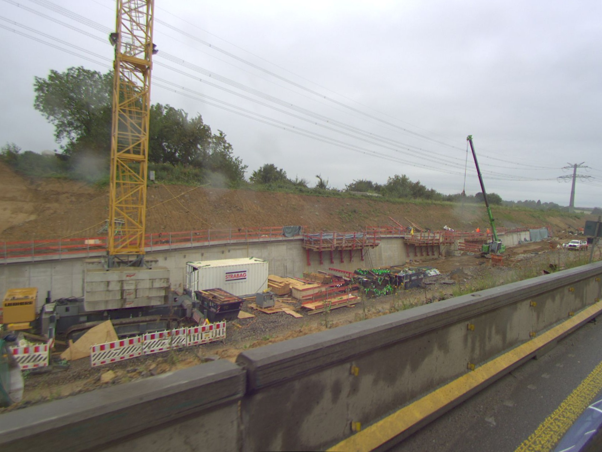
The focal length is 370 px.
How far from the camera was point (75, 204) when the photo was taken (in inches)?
1652

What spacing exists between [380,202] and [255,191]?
86.4 ft

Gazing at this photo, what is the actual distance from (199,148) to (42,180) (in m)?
23.5

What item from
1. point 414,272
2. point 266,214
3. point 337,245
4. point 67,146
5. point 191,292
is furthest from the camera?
point 67,146

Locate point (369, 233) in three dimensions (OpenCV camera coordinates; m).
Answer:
(9.01, 0.93, 49.10)

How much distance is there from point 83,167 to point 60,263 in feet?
88.1

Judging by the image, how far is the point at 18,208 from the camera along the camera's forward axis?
1627 inches

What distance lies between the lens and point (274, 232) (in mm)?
43384

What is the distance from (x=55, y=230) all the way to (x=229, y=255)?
14.8 meters

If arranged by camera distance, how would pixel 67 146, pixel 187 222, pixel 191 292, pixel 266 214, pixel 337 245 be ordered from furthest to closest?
pixel 67 146 > pixel 266 214 > pixel 337 245 > pixel 187 222 > pixel 191 292

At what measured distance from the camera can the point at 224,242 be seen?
3628 centimetres

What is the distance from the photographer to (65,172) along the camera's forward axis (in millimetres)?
48666

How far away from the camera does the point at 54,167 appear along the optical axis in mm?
49479

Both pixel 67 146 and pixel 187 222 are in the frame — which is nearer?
pixel 187 222

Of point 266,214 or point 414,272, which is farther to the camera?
point 266,214

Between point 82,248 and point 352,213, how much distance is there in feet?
122

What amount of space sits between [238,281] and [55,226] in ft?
55.6

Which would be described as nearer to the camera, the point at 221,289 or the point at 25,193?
the point at 221,289

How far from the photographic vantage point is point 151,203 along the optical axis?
39.9 m

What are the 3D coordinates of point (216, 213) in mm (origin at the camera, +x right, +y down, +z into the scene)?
(-9764, -1445, 43133)

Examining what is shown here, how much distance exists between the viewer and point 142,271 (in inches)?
776

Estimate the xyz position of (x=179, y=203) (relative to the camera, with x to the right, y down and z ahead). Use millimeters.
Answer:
(-13654, -2424, 42073)

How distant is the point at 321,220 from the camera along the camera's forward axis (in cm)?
5092
